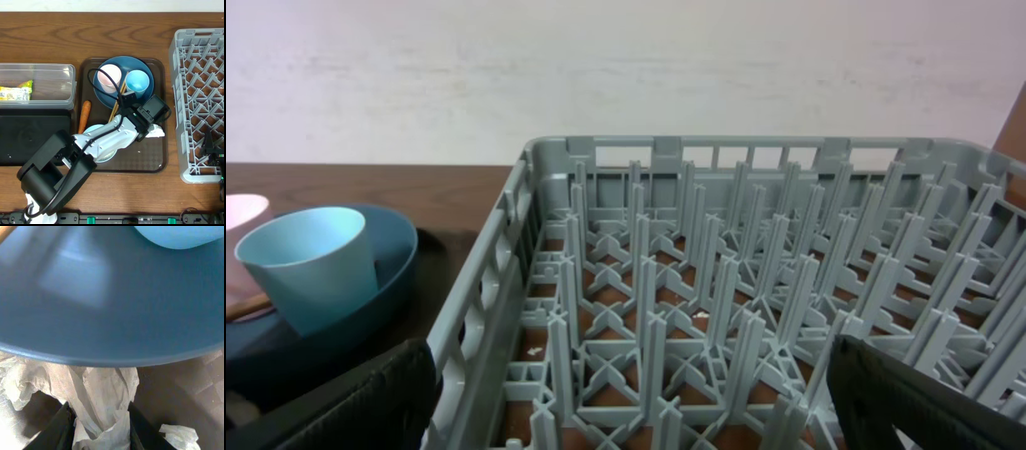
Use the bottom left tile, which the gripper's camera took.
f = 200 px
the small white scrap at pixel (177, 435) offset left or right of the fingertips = 4.5 cm right
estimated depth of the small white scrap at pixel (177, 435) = 10.9 cm
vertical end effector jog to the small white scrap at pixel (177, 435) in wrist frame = 2.3 cm down
